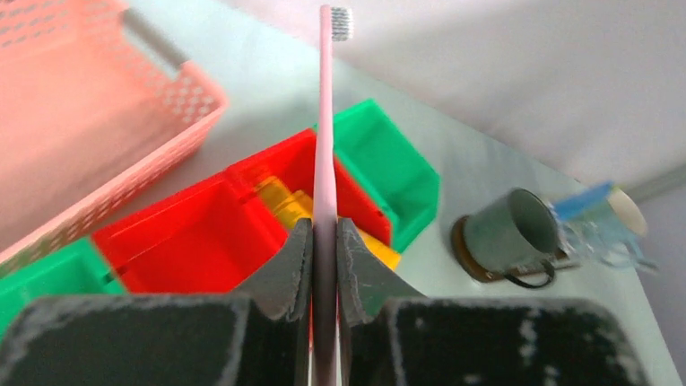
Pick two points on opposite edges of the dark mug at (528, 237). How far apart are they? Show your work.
Physical size ≈ 11.5 cm
Edge pixels: (481, 267), (555, 221)
Size in the image = sqrt((555 - 481)^2 + (267 - 221)^2) = 87 px
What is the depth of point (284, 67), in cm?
59.0
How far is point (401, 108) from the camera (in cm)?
68.2
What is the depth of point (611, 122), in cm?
73.6
